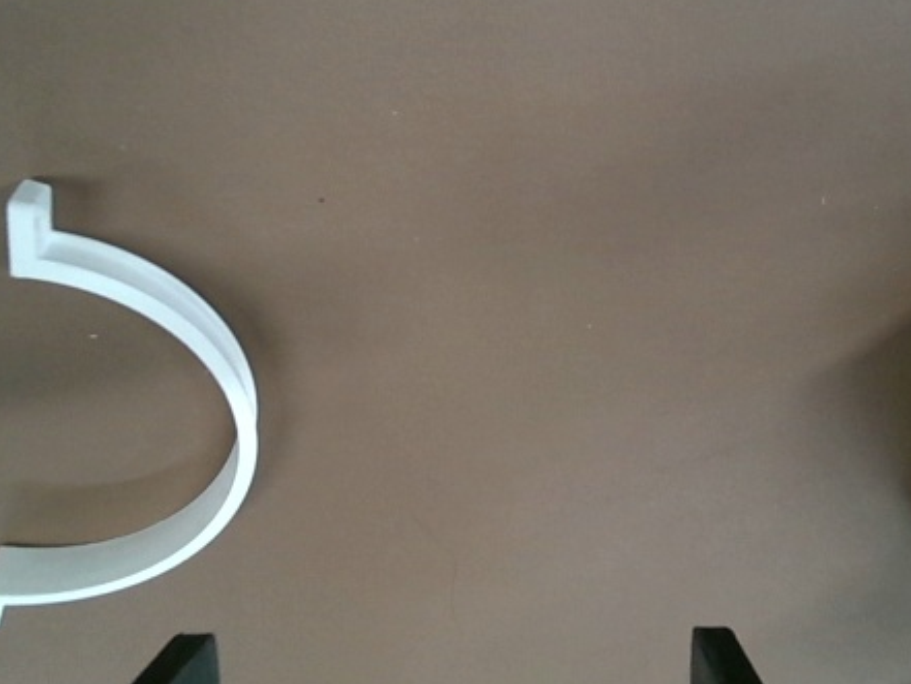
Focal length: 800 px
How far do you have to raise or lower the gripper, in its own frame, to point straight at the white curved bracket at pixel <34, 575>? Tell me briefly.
Go 1.9 inches down.
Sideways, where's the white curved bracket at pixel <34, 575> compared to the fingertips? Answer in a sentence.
In the left-right direction, the white curved bracket at pixel <34, 575> is displaced from the claw by 7.4 inches to the left.
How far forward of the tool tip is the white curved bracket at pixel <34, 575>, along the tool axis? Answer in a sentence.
The axial distance from the jaws to the white curved bracket at pixel <34, 575> is 6.3 inches.
